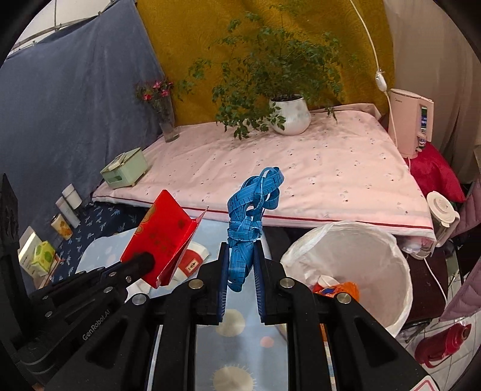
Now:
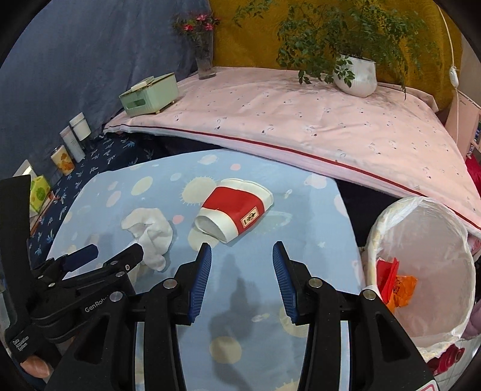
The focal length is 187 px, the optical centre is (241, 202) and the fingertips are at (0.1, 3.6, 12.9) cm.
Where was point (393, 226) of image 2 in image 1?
[305, 253]
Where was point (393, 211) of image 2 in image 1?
[300, 243]
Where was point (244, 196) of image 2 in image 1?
[187, 252]
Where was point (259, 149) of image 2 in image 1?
[202, 214]
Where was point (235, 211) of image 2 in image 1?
[182, 263]
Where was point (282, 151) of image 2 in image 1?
[216, 213]
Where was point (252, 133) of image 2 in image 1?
[196, 202]
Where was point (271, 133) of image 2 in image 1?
[208, 201]
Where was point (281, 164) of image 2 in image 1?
[219, 222]
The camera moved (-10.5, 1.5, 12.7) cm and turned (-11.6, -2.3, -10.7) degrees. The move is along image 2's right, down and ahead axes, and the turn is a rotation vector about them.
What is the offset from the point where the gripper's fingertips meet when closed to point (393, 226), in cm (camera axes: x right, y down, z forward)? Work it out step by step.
In image 1: (305, 253)
Lens distortion: too large to triangulate
Estimated depth ≈ 20.3 cm
Right of the camera ≈ 22.2 cm
Down from the camera ≈ 3.5 cm
Offset = (right, down, depth) - fingertips = (22.2, 3.5, 20.3) - (0.1, 3.6, 12.9) = (22.1, -0.1, 7.4) cm
Would closing now pinch that exact spot? no
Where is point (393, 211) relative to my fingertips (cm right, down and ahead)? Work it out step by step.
In image 1: (300, 243)
Lens distortion: too large to triangulate
Estimated depth ≈ 19.9 cm
Right of the camera ≈ 21.5 cm
Down from the camera ≈ 1.3 cm
Offset = (right, down, depth) - fingertips = (21.5, 1.3, 19.9) - (0.1, 3.6, 12.9) = (21.4, -2.3, 7.0) cm
Would closing now pinch that exact spot? no
